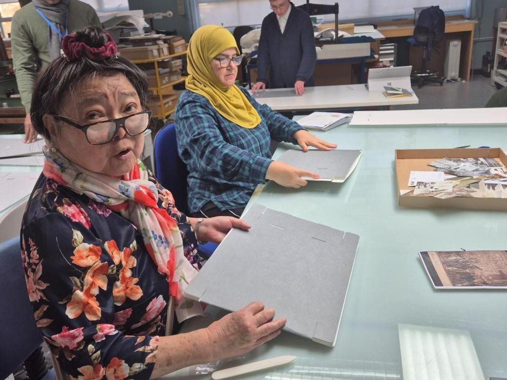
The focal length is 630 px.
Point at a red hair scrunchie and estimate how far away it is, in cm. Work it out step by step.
Location: (87, 51)
Endpoints: (62, 48), (116, 50)
Apparent span = √((116 − 62)² + (50 − 48)²) = 54 px
Real span ≈ 9.6 cm
Depth = focal length × real span ÷ apparent span = 630 × 9.6 ÷ 54 = 112.0 cm
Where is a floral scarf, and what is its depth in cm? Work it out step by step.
Location: (138, 214)
Endpoints: (45, 146), (201, 313)
Apparent span = √((201 − 45)² + (313 − 146)²) = 229 px
Real span ≈ 43.0 cm
Depth = focal length × real span ÷ apparent span = 630 × 43.0 ÷ 229 = 118.3 cm
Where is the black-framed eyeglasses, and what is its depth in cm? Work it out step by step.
Location: (111, 127)
Endpoints: (54, 118), (149, 123)
Apparent span = √((149 − 54)² + (123 − 118)²) = 95 px
Real span ≈ 16.9 cm
Depth = focal length × real span ÷ apparent span = 630 × 16.9 ÷ 95 = 112.1 cm
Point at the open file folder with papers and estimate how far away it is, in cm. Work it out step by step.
Location: (282, 273)
Endpoints: (208, 260), (348, 282)
Apparent span = √((348 − 208)² + (282 − 260)²) = 142 px
Real span ≈ 26.8 cm
Depth = focal length × real span ÷ apparent span = 630 × 26.8 ÷ 142 = 118.9 cm
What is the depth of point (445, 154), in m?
1.68
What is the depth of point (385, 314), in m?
1.11
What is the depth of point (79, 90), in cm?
109.3
